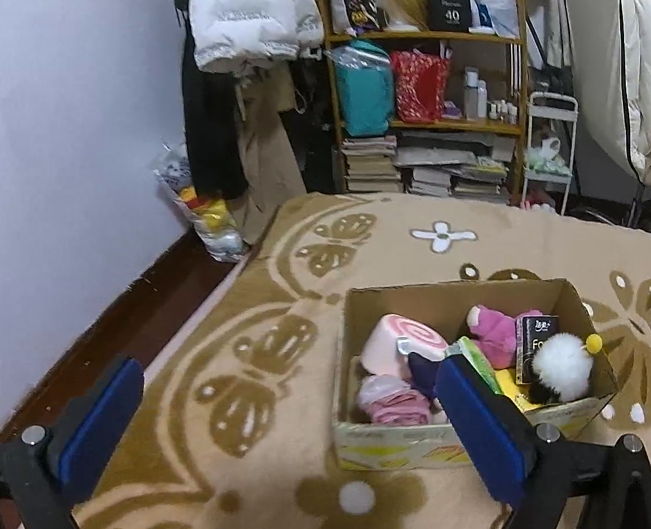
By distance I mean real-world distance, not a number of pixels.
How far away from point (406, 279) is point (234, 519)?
37.6 centimetres

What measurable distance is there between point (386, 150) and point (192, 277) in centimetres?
89.8

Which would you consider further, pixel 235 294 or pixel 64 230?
pixel 64 230

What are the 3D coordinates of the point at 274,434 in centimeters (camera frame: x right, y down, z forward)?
(-4.9, 17.5, 33.2)

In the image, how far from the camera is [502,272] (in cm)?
48.8

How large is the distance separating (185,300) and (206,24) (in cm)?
94.9

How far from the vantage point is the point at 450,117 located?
117.6 centimetres

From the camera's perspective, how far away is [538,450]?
0.062 metres

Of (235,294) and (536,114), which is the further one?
(536,114)

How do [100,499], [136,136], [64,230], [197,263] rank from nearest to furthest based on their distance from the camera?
[100,499], [64,230], [136,136], [197,263]

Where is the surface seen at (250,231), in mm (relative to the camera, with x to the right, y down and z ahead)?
(-289, -126, 1336)

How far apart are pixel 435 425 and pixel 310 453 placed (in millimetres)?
148

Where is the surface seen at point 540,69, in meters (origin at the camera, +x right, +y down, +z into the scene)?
(0.775, -0.667, 0.933)

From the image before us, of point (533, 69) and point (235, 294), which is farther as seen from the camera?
point (533, 69)

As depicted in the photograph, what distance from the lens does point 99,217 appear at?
0.980m

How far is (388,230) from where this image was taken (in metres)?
0.616

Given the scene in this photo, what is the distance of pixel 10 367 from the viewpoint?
69.0 cm

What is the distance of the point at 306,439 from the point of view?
326 mm

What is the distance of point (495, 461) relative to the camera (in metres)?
0.068

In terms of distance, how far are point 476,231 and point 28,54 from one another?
1225 mm

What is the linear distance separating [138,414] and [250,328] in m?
0.190

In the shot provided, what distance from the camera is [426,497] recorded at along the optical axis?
26.6cm

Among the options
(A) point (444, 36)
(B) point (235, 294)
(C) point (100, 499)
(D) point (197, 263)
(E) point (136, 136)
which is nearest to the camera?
(C) point (100, 499)
